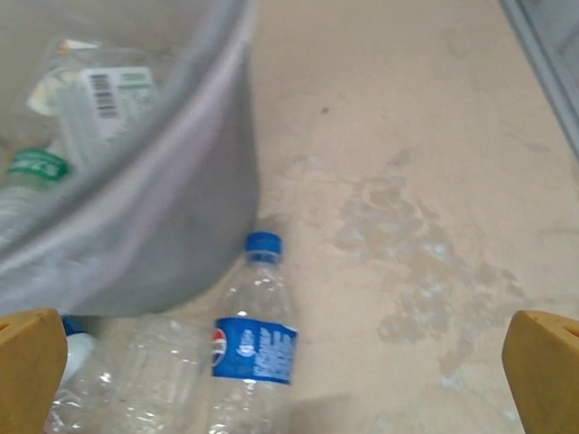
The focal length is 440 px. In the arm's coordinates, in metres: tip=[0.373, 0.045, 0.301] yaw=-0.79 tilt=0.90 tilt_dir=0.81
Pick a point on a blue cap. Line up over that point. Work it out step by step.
Blue cap: pixel (262, 241)
Going straight down, the gripper lands at: (300, 363)
Offset right in the image ≈ -0.029 m
Offset up in the image ≈ 0.092 m
Image right, in the arm's axes = (cos(yaw), sin(yaw)) = (cos(-0.79), sin(-0.79)) = (0.704, -0.710)
Image up, in the arm's axes = (-sin(yaw), cos(yaw)) = (0.710, 0.704)
Move = offset right * image right + offset up * image up = -0.029 * (0.704, -0.710) + 0.092 * (0.710, 0.704) = (0.045, 0.085) m
New position = tip + move = (0.373, 0.045) + (0.045, 0.085) = (0.418, 0.130) m
Distance to move = sqrt(0.045^2 + 0.085^2) = 0.096 m
Lined up to begin with (within 0.02 m)? 0.096 >= 0.02, so no
